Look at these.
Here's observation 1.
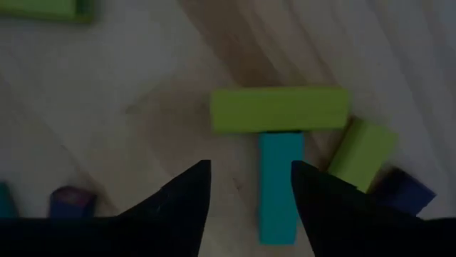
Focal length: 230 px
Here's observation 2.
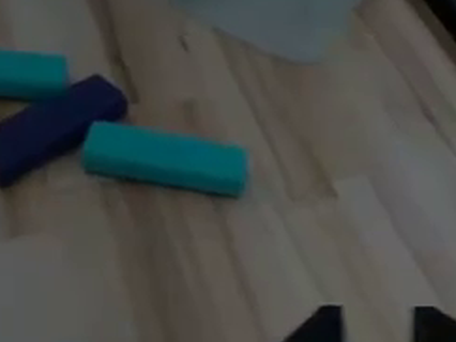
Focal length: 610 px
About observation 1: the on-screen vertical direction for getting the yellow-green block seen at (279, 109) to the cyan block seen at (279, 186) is down
